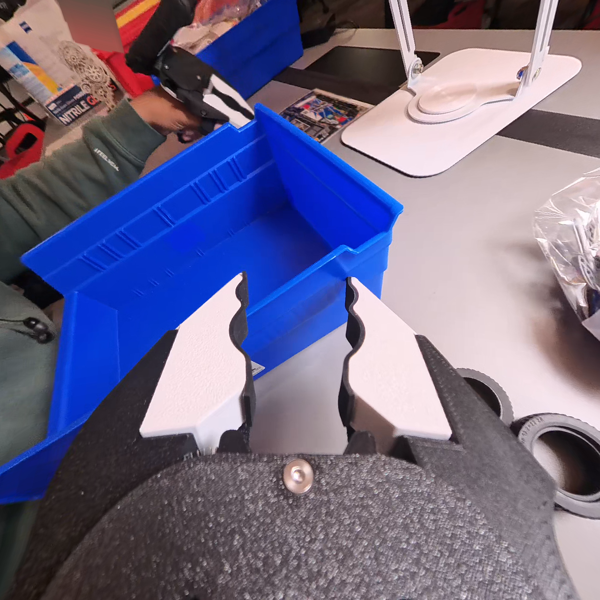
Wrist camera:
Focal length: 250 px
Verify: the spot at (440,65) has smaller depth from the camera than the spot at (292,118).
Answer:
yes
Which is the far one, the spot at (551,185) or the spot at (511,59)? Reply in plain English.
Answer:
In this photo, of the spot at (551,185) and the spot at (511,59), the more distant one is the spot at (511,59).
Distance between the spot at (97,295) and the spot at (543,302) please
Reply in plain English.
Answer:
The distance of the spot at (97,295) from the spot at (543,302) is about 0.426 m.
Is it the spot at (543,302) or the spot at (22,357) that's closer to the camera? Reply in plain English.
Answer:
Comparing the spot at (543,302) with the spot at (22,357), the nearer to the camera is the spot at (543,302).
